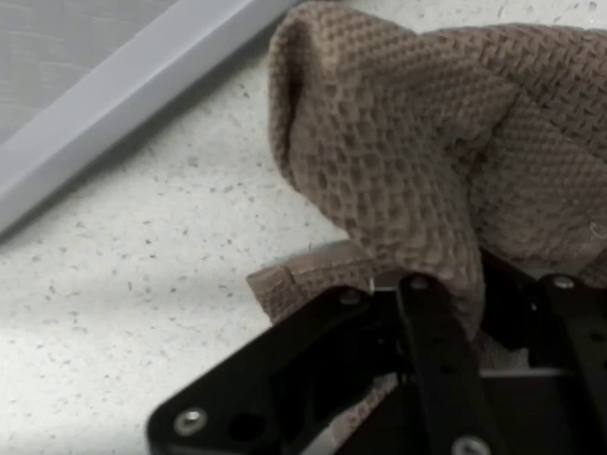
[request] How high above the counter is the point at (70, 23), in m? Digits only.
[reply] 0.000
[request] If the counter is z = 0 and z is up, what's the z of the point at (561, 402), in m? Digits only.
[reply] 0.125
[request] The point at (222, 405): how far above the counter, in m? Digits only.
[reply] 0.117
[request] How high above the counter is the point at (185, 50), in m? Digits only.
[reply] 0.015
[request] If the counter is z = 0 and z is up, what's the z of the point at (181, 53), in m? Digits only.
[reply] 0.015
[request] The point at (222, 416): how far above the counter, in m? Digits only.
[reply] 0.119
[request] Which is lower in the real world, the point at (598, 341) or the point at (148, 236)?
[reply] point at (148, 236)
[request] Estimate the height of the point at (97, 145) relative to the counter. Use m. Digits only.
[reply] 0.017
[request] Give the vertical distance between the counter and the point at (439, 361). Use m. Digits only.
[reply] 0.117
